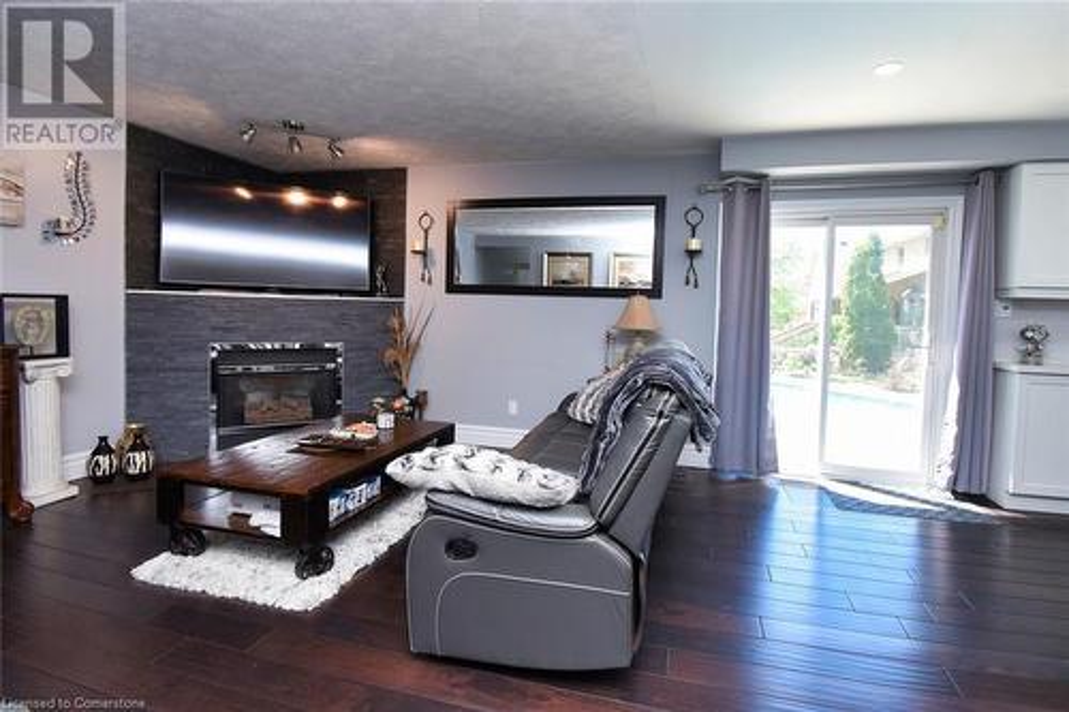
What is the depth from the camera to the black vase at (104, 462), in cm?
349.6
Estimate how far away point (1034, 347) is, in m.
3.684
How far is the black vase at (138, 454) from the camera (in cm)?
359.8
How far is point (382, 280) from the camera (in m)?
4.980
